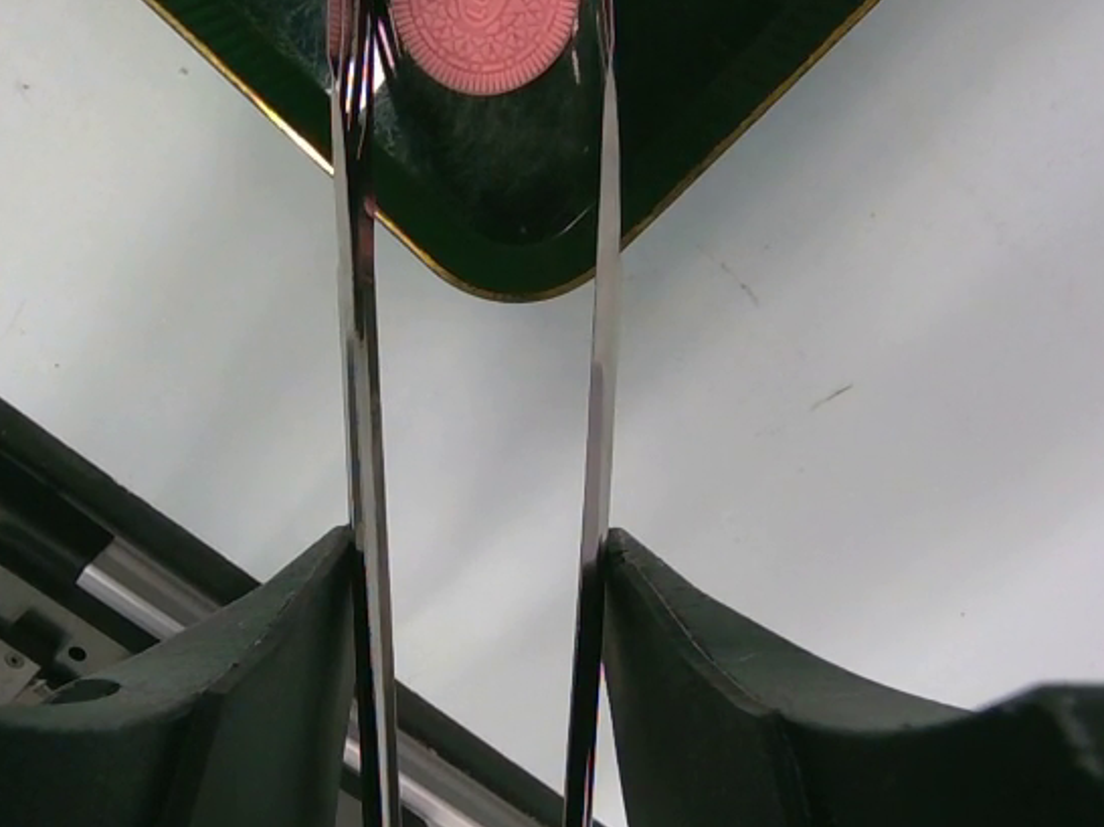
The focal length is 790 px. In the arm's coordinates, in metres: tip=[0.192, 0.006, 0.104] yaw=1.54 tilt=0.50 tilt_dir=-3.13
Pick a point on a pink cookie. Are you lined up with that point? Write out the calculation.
Pink cookie: pixel (486, 25)
Spot straight below the gripper: (490, 389)
Error right in the image: about 0.000 m
Error up in the image: about 0.095 m
Image right, in the arm's axes = (cos(yaw), sin(yaw)) = (cos(1.54), sin(1.54)) = (0.031, 1.000)
Image up, in the arm's axes = (-sin(yaw), cos(yaw)) = (-1.000, 0.031)
Move = error right * image right + error up * image up = 0.000 * (0.031, 1.000) + 0.095 * (-1.000, 0.031) = (-0.095, 0.003) m
Target = tip + move = (0.192, 0.006) + (-0.095, 0.003) = (0.097, 0.009) m
Distance to move = sqrt((-0.095)^2 + 0.003^2) = 0.095 m
Lined up (within 0.02 m)? 0.095 >= 0.02, so no
